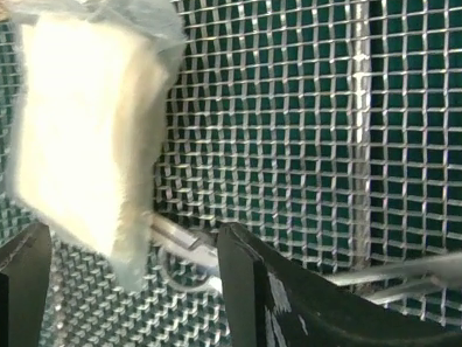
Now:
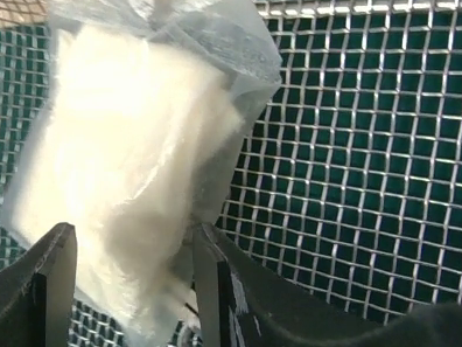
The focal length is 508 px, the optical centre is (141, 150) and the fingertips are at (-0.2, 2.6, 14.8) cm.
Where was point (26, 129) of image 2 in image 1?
[10, 113]
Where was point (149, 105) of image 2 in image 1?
[99, 75]
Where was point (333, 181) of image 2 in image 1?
[250, 109]
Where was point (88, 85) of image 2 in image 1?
[52, 67]
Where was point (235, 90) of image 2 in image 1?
[154, 51]
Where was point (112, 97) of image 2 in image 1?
[70, 74]
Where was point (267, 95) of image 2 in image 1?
[179, 50]
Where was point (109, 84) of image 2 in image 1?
[66, 64]
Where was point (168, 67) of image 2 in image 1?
[107, 40]
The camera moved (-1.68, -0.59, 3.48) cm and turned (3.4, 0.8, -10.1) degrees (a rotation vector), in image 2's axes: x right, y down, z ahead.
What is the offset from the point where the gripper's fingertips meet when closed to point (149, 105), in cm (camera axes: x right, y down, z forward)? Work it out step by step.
Match in image 1: (99, 75)
Lens distortion: small
With the camera's turn undone = (99, 75) rotated by (-3.4, -0.8, 10.1) degrees = (103, 99)
Shift in x = 103 - 149 = -46 px
Pixels from centre = 103 - 141 = -38 px
Depth = (focal length × move right - pixels from centre × move ahead) / shift = (508 × (-1.68) - (-38) × 3.48) / (-46) = (-853.44 - (-132.24)) / (-46) = -721.2 / (-46) = 15.7 cm
Right of the camera = (x - centre x) × depth / focal length = (149 - 141) × 15.7 / 508 = 0.2 cm
Down from the camera = (y - centre y) × depth / focal length = (105 - 150) × 15.7 / 508 = -1.4 cm
Offset = (right, down, depth) - fingertips = (0.2, -1.4, 15.7) - (-0.2, 2.6, 14.8) = (0.4, -4.0, 0.9) cm
Between the fingers? no
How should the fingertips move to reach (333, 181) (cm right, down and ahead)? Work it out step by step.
Match in image 1: (250, 109)
Lens distortion: small
With the camera's turn undone = (250, 109) rotated by (-3.4, -0.8, 10.1) degrees = (245, 158)
Shift in x = 245 - 333 = -88 px
Pixels from centre = 245 - 141 = 104 px
Depth = (focal length × move right - pixels from centre × move ahead) / shift = (508 × (-1.68) - 104 × 3.48) / (-88) = (-853.44 - 361.92) / (-88) = -1215.36 / (-88) = 13.8 cm
Right of the camera = (x - centre x) × depth / focal length = (333 - 141) × 13.8 / 508 = 5.2 cm
Down from the camera = (y - centre y) × depth / focal length = (181 - 150) × 13.8 / 508 = 0.8 cm
Offset = (right, down, depth) - fingertips = (5.2, 0.8, 13.8) - (-0.2, 2.6, 14.8) = (5.4, -1.8, -1.0) cm
Between the fingers? no
